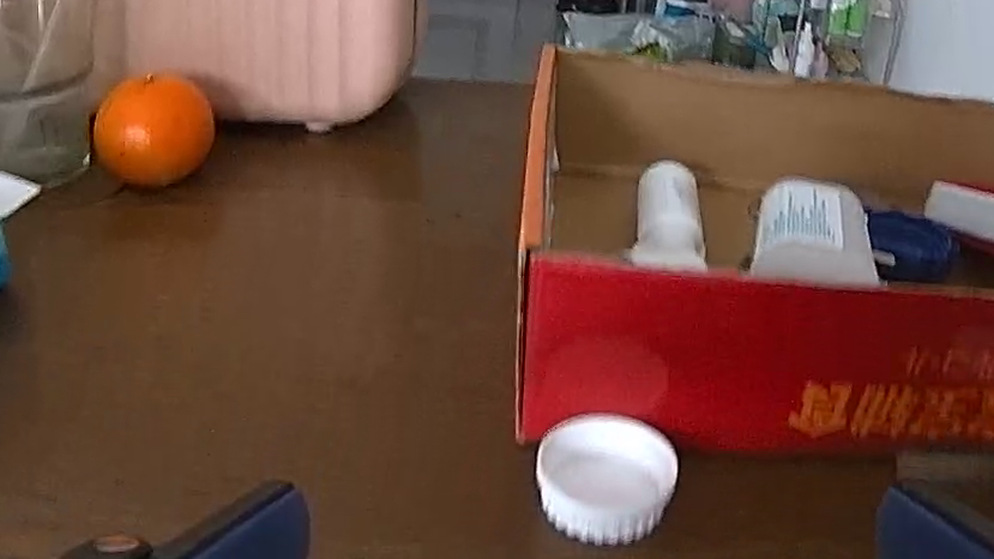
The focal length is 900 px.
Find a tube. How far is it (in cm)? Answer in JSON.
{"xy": [813, 228], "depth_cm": 29.2}
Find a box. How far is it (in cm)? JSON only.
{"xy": [856, 371], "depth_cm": 26.9}
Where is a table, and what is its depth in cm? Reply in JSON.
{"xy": [317, 310], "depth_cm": 34.1}
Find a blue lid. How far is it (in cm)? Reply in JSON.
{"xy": [911, 244], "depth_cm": 39.8}
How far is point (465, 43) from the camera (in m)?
3.498
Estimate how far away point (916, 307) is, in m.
0.257
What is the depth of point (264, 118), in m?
0.484
